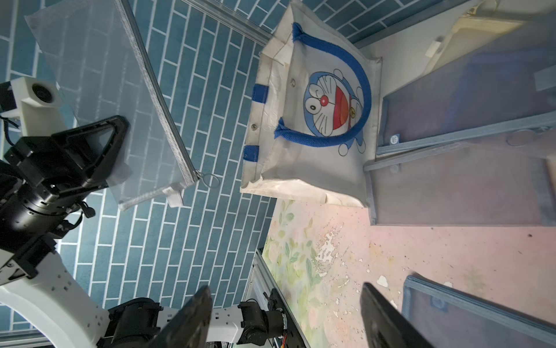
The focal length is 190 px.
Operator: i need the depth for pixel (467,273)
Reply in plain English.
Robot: From the lens, pixel (467,273) is about 255 mm away.
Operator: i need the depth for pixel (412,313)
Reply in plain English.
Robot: From the lens, pixel (412,313) is about 300 mm away.
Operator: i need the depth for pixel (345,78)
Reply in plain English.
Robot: From the lens, pixel (345,78) is about 370 mm away.
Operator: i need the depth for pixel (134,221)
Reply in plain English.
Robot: From the lens, pixel (134,221) is about 616 mm away.
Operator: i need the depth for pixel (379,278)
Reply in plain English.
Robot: From the lens, pixel (379,278) is about 356 mm away.
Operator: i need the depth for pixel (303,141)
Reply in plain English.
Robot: From the lens, pixel (303,141) is about 305 mm away.
